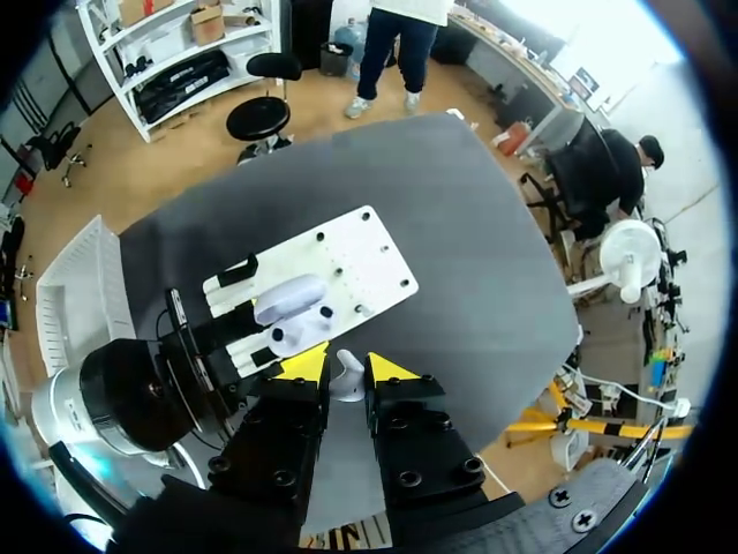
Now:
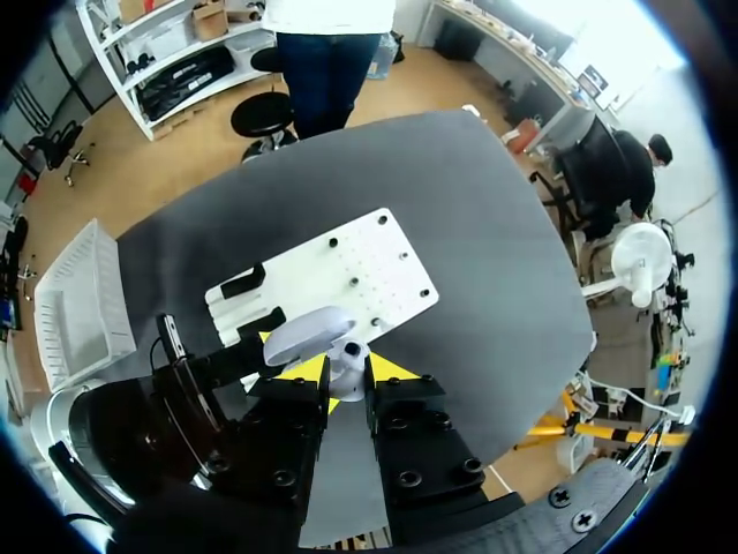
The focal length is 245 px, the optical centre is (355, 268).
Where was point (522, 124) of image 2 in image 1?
[513, 126]
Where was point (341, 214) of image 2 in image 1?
[328, 210]
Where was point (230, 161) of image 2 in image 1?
[225, 163]
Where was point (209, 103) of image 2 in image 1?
[205, 106]
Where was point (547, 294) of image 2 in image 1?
[528, 287]
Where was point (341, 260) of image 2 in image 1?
[328, 252]
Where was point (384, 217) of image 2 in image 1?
[367, 214]
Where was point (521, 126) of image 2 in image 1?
[512, 129]
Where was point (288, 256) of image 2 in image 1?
[279, 249]
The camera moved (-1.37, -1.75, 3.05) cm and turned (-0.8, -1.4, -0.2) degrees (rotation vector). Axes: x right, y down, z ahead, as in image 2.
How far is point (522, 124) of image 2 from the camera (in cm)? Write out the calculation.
Match in image 1: (513, 126)
Lens distortion: too large to triangulate
Estimated depth ≈ 134.1 cm
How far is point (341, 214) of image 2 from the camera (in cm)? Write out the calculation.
Match in image 1: (328, 210)
Lens distortion: small
With the camera's turn undone = (328, 210) rotated by (0.8, 1.4, 0.2) degrees = (334, 206)
Shift in y = 206 - 214 = -8 px, too small to triangulate
Estimated depth ≈ 35.6 cm
